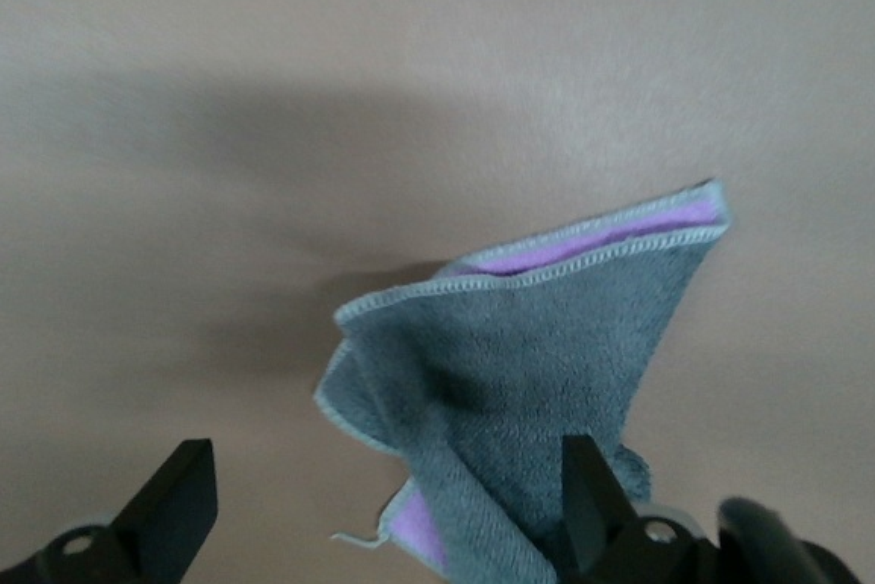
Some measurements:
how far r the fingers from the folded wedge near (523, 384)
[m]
0.068 meters
